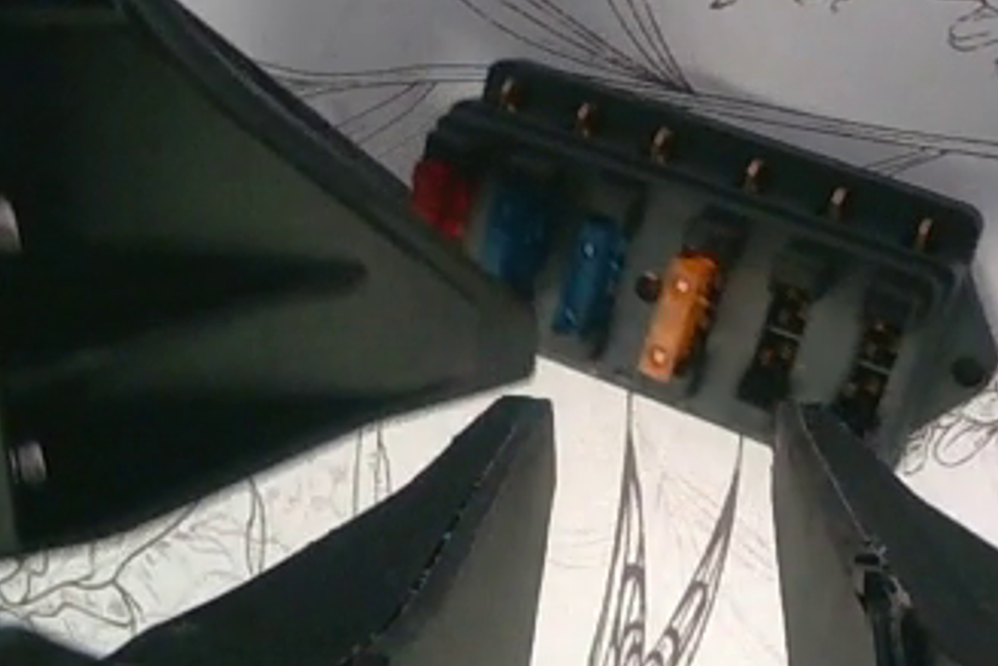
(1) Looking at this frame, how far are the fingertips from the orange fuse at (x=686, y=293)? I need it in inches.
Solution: 1.9 inches.
